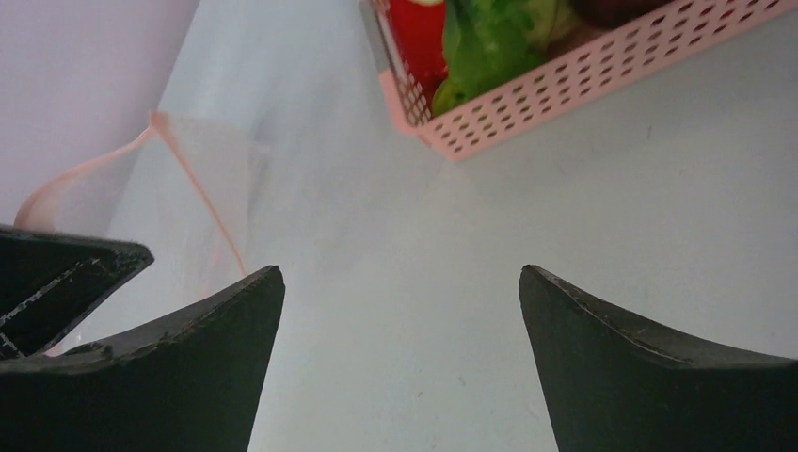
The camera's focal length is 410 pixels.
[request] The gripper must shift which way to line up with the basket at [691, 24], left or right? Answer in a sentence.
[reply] In this image, the basket sits on the gripper's right.
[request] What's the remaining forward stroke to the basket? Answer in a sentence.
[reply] Only counting the approach direction, the basket is forward of the fingertip plane by 17.8 cm.
